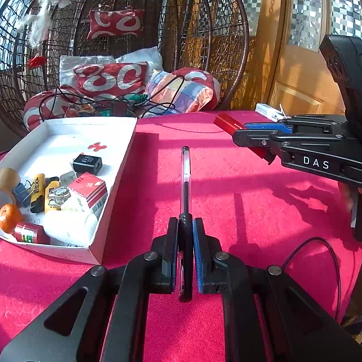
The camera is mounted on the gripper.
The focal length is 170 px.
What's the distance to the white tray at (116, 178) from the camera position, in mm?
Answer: 201 mm
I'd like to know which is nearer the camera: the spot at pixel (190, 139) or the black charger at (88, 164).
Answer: the black charger at (88, 164)
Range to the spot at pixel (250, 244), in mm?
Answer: 185 mm
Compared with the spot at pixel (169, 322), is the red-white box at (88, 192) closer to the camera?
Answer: no
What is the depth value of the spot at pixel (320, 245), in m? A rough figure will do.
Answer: 0.18 m
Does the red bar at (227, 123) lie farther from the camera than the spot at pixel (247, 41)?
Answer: no
